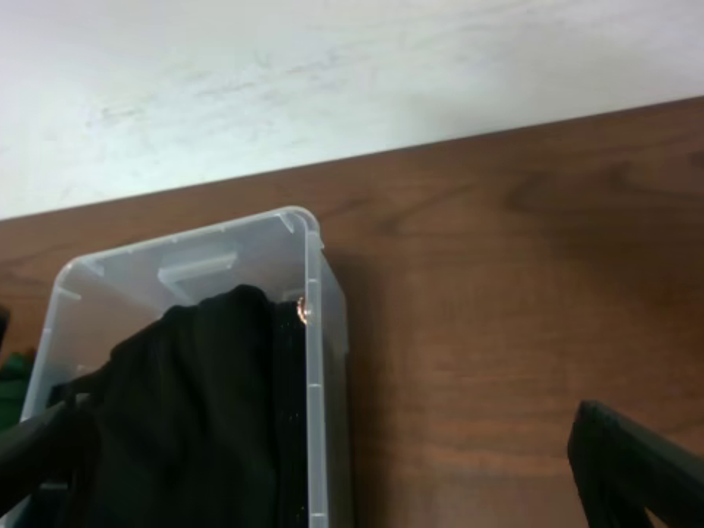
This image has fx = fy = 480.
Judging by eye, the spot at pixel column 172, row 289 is 0.48 m from the camera.
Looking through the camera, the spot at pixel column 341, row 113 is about 0.51 m away.
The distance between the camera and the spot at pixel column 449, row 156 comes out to 0.54 m.
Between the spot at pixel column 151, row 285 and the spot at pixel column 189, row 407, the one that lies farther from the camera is the spot at pixel column 151, row 285.
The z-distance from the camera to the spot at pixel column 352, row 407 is 0.45 m.
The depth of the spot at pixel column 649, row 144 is 0.47 m.
